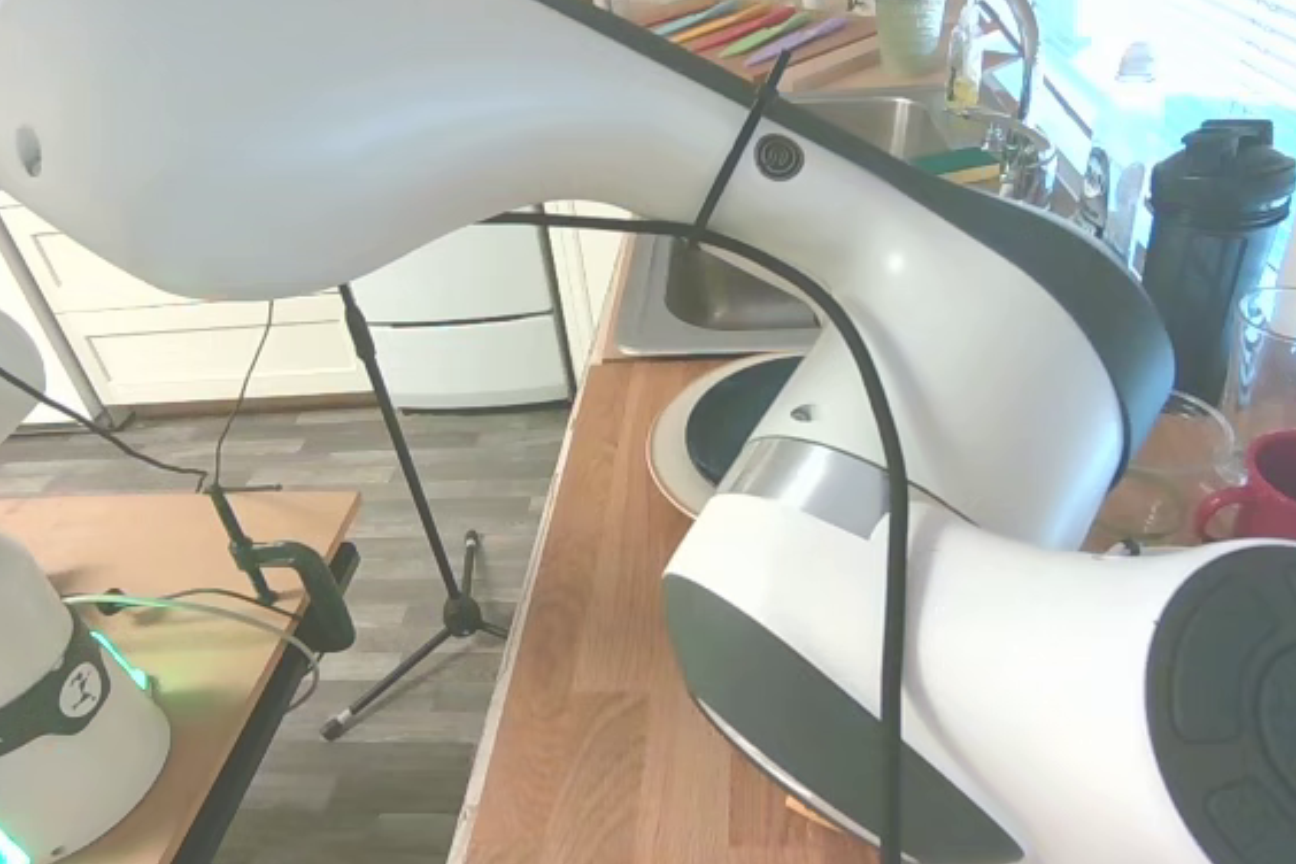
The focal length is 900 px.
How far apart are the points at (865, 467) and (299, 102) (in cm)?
16.6
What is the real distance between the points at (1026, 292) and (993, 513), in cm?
6.3
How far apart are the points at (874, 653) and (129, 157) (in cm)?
20.8
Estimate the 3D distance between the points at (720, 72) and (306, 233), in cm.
12.7
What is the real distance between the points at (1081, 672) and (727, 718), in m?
0.08
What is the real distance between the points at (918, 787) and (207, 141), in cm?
22.0
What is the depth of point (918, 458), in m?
0.22
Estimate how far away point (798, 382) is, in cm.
26.3
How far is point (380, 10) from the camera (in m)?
0.23
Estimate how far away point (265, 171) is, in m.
0.22
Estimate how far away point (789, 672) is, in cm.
20.5
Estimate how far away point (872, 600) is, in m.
0.20
